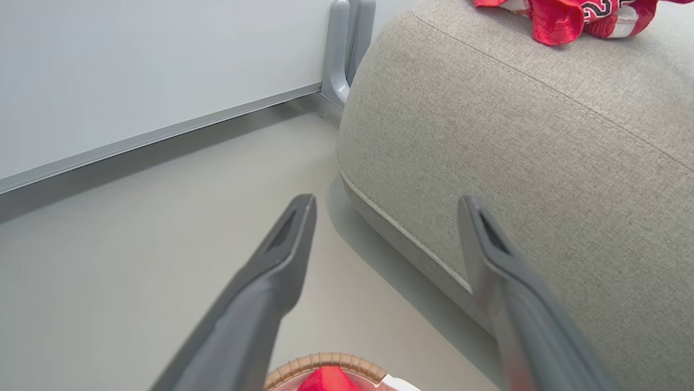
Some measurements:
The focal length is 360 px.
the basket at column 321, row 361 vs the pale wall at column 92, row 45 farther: The pale wall
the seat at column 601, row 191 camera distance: 251 mm
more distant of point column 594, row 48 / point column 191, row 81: Point column 191, row 81
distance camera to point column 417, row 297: 491 mm
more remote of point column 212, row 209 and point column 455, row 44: Point column 212, row 209
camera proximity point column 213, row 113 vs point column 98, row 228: Point column 98, row 228
